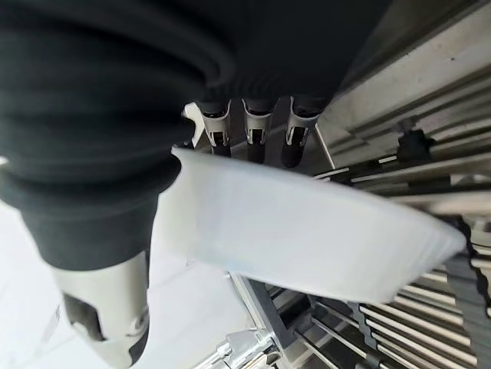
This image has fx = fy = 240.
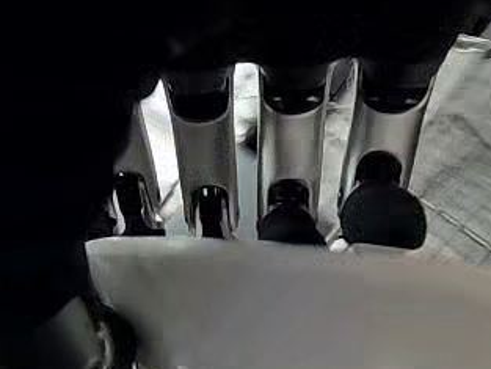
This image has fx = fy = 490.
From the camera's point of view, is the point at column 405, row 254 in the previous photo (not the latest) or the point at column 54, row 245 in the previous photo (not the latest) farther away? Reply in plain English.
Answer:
I'd go with the point at column 405, row 254 in the previous photo (not the latest).
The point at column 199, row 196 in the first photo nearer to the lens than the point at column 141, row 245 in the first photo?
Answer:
No.
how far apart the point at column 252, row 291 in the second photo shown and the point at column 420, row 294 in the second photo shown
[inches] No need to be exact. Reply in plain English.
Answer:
About 1 inch.
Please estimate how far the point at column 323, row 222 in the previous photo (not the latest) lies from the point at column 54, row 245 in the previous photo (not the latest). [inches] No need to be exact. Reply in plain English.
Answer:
About 4 inches.
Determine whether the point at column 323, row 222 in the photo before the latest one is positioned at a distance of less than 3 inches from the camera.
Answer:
No.
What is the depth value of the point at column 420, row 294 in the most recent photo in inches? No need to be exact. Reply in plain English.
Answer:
The camera is 3 inches from the point at column 420, row 294 in the most recent photo.
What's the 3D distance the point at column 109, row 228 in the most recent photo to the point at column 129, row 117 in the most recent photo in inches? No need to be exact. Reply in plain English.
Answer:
Roughly 3 inches in a straight line.
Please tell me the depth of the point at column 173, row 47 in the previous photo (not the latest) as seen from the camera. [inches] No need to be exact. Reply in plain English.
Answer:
Around 2 inches.
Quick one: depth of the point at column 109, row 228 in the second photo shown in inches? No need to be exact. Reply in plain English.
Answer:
The depth is 6 inches.
